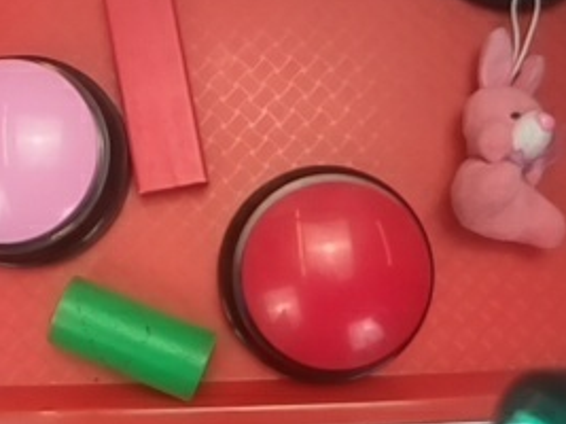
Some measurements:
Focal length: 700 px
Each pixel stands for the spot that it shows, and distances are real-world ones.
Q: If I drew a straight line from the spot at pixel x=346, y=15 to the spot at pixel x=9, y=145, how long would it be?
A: 15.3 cm
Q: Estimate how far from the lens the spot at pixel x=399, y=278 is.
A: 26.5 cm
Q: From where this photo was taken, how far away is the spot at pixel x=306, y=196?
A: 26.7 cm
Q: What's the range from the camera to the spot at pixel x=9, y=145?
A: 25.7 cm
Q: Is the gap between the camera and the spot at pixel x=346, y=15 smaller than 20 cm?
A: No
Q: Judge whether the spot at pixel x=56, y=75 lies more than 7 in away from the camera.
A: Yes
